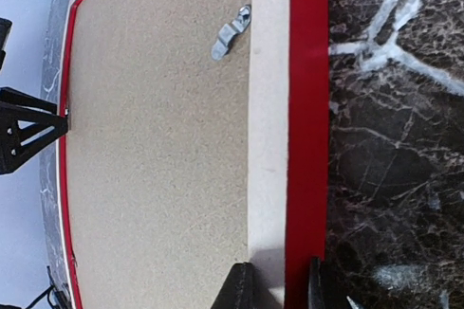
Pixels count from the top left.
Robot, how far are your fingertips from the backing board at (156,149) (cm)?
About 9.6 centimeters

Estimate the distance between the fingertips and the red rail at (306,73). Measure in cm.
About 6.4 centimeters

